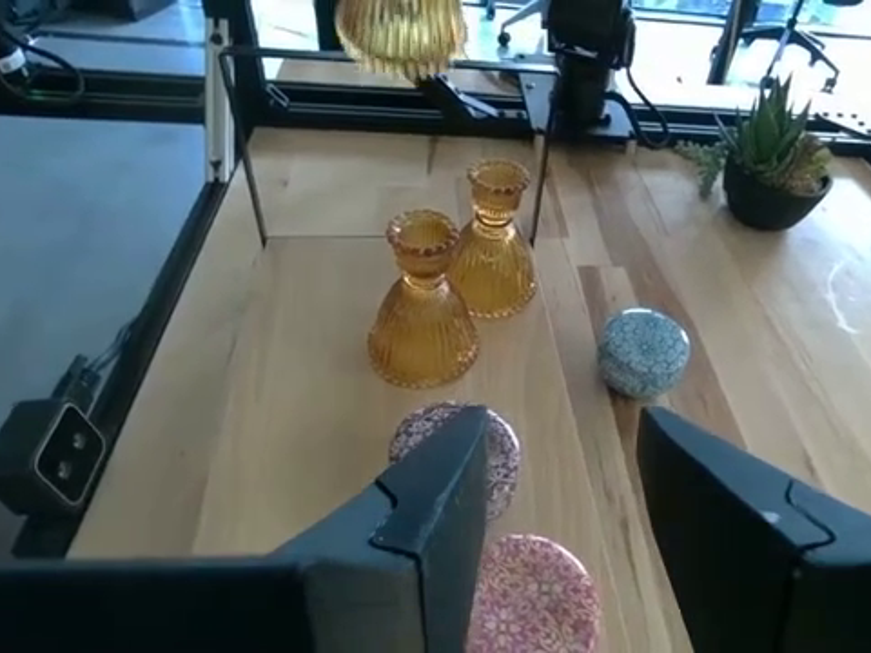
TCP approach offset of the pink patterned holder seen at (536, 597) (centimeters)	8.6
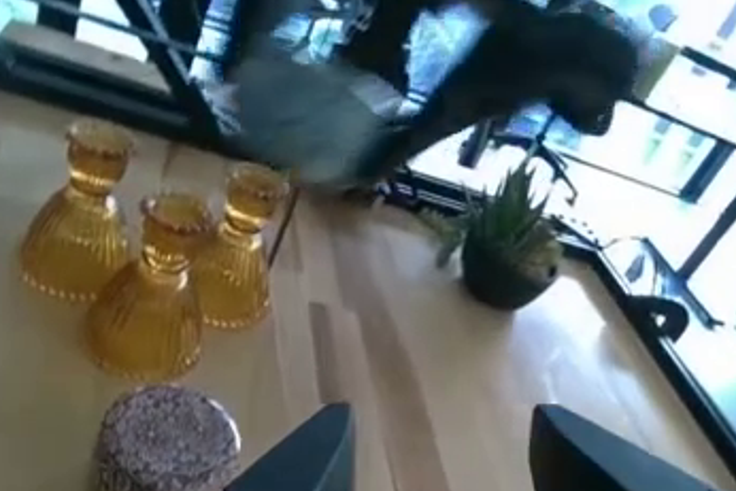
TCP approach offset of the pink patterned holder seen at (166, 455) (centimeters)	16.0
